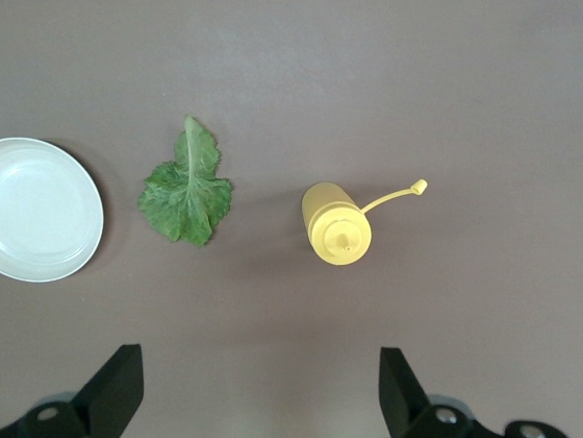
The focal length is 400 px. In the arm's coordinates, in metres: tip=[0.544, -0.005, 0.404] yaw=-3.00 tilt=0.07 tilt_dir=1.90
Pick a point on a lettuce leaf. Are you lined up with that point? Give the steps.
Lettuce leaf: pixel (187, 191)
Where the gripper would land: (277, 197)
Offset right in the image ≈ -0.119 m
Offset up in the image ≈ 0.014 m
Image right, in the arm's axes = (cos(yaw), sin(yaw)) = (cos(-3.00), sin(-3.00)) = (-0.990, -0.141)
Image up, in the arm's axes = (-sin(yaw), cos(yaw)) = (0.141, -0.990)
Move = offset right · image right + offset up · image up = -0.119 · (-0.990, -0.141) + 0.014 · (0.141, -0.990) = (0.120, 0.003) m
Goal = tip + move = (0.544, -0.005) + (0.120, 0.003) = (0.664, -0.002) m
Length of the move = √(0.120² + 0.003²) = 0.120 m
Lined up (within 0.02 m)? 0.120 ≥ 0.02, so no
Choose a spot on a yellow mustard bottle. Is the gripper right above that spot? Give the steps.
Yellow mustard bottle: pixel (338, 224)
Where the gripper would land: (277, 197)
Offset right in the image ≈ 0.063 m
Offset up in the image ≈ -0.002 m
Image right, in the arm's axes = (cos(yaw), sin(yaw)) = (cos(-3.00), sin(-3.00)) = (-0.990, -0.141)
Image up, in the arm's axes = (-sin(yaw), cos(yaw)) = (0.141, -0.990)
Move = offset right · image right + offset up · image up = 0.063 · (-0.990, -0.141) + (-0.002) · (0.141, -0.990) = (-0.063, -0.007) m
Goal = tip + move = (0.544, -0.005) + (-0.063, -0.007) = (0.481, -0.012) m
Length of the move = √((-0.063)² + (-0.007)²) = 0.063 m
Lined up (within 0.02 m)? 0.063 ≥ 0.02, so no
